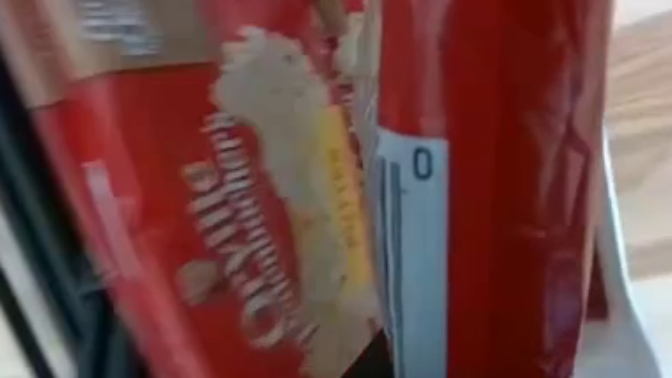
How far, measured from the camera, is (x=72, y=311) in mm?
276

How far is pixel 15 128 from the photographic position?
25.6 centimetres

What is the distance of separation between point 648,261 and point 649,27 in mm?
99

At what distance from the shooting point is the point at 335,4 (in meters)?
0.21

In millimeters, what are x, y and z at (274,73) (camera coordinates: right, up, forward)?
(-18, 35, 181)

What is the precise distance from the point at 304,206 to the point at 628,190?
0.479ft

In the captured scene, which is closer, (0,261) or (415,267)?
(415,267)

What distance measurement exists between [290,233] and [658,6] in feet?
0.54

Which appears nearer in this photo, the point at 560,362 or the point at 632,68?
the point at 560,362

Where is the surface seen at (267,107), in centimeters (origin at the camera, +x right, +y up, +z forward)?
(-2.0, 2.4, 17.5)

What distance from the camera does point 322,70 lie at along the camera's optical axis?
0.20 m

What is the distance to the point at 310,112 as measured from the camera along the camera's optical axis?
0.19 m

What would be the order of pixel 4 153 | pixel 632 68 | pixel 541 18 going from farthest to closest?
pixel 4 153, pixel 632 68, pixel 541 18

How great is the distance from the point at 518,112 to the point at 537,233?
0.01 meters

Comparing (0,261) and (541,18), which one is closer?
(541,18)

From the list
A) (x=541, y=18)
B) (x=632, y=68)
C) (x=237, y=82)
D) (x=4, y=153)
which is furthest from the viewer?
(x=4, y=153)

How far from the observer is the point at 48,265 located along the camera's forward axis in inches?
10.74

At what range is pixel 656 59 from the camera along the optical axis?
0.721 ft

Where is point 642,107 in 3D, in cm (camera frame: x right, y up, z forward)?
(12.4, 3.3, 22.5)

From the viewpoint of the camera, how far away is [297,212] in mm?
175

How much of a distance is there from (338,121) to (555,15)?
149 millimetres

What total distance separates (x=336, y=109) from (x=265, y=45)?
3.2 centimetres

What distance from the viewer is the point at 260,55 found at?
178 mm
